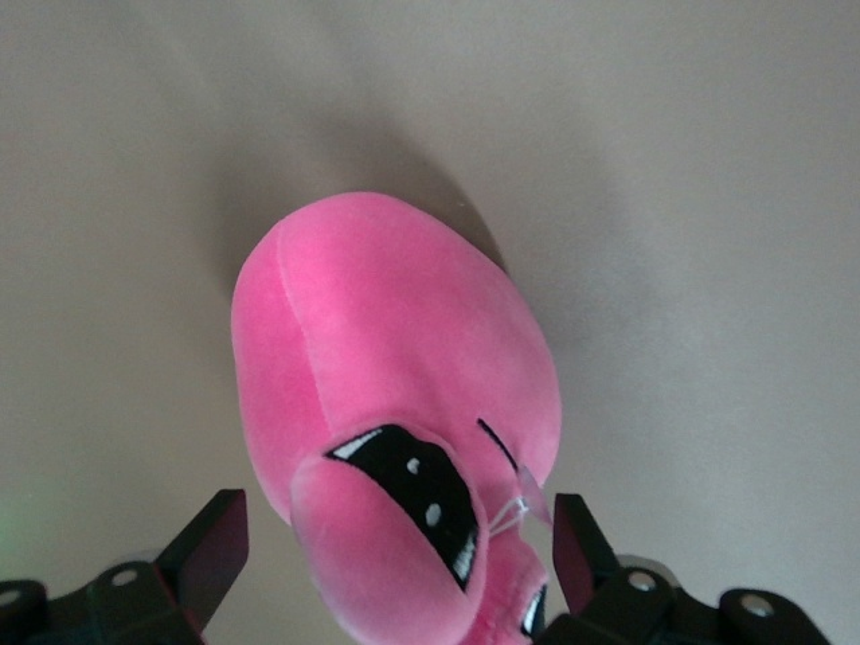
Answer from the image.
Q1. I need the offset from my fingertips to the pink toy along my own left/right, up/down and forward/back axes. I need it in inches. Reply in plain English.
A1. From the current fingertip position, the pink toy is reached by moving 0.0 inches to the left, 1.7 inches up and 0.1 inches forward.

